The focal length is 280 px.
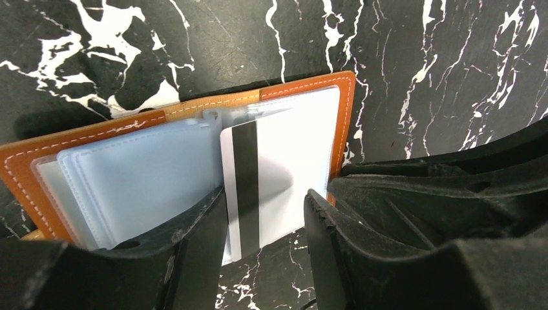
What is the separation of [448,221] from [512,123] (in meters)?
0.225

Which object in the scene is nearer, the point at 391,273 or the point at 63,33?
the point at 391,273

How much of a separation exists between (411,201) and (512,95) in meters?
0.199

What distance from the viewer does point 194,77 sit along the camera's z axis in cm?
11.8

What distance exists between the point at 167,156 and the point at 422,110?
17.9 centimetres

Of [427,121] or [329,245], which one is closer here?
[329,245]

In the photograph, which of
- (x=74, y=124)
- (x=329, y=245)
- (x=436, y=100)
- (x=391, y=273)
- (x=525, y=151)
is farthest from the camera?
(x=436, y=100)

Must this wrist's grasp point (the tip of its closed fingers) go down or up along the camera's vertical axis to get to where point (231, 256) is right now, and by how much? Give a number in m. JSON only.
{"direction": "down", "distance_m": 0.041}

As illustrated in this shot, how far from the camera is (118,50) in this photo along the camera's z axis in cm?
10.1

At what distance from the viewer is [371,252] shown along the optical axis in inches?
2.47

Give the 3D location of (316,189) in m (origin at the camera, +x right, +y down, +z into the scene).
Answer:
(0.030, 0.020, 0.177)

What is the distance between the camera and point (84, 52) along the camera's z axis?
0.097m

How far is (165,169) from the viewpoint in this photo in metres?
0.121

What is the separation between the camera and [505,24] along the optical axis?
0.639 ft

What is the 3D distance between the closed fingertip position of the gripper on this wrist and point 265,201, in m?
0.010

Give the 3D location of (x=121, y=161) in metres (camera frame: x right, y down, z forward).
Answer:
(-0.059, 0.001, 0.111)

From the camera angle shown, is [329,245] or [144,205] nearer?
[329,245]

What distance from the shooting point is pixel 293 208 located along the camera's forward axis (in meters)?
0.173

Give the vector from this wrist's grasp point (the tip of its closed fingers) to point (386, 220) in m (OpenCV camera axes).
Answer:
(0.069, 0.018, 0.008)

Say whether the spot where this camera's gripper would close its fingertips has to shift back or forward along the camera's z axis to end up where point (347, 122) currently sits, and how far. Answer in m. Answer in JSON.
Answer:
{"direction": "forward", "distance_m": 0.020}

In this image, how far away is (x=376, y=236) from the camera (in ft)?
0.269

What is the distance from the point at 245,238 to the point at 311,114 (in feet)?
0.263

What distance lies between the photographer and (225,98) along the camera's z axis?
0.127 meters

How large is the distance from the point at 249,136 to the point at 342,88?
0.198 ft

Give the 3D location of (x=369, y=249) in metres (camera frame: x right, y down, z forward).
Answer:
(0.024, 0.022, 0.067)

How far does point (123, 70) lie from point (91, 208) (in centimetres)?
5.7

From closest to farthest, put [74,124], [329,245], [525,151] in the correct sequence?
[329,245], [74,124], [525,151]
